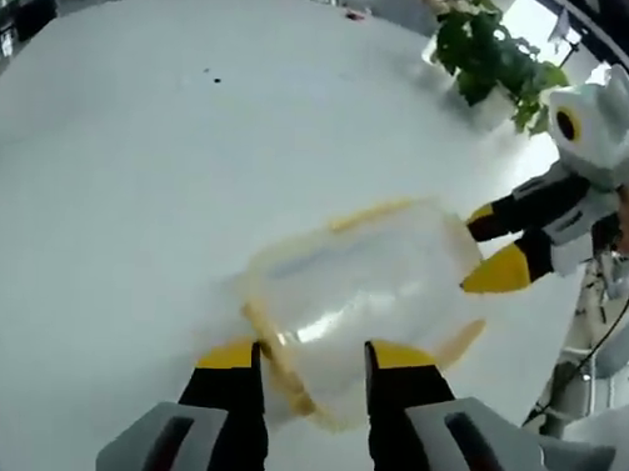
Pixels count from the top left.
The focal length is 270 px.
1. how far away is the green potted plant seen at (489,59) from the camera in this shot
roughly 36.5 cm
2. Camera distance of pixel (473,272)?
roughly 15.8 cm
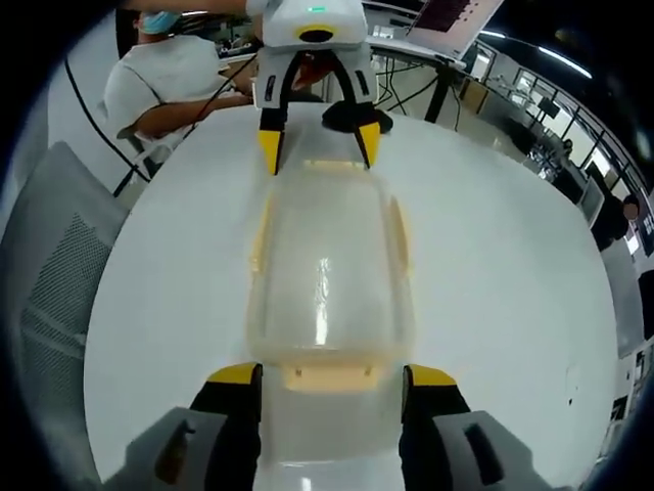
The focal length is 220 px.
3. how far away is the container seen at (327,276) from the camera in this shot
roughly 15.8 cm
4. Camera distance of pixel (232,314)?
roughly 13.9 cm
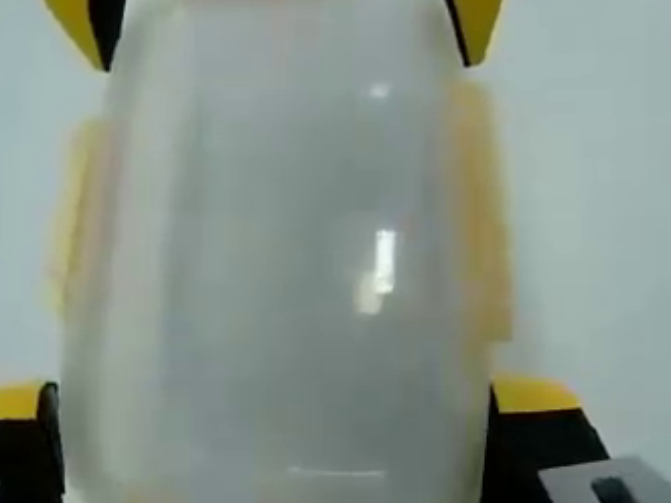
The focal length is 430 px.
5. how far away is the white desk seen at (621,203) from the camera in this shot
roughly 15.7 cm
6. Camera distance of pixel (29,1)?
roughly 23.5 cm
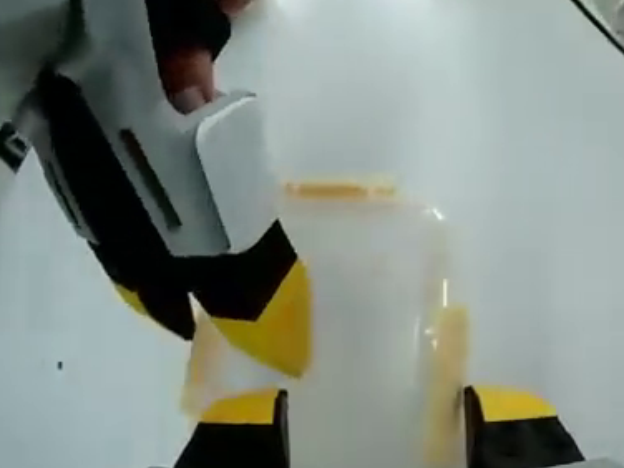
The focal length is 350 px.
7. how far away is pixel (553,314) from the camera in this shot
roughly 16.5 cm
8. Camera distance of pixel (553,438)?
roughly 5.8 cm
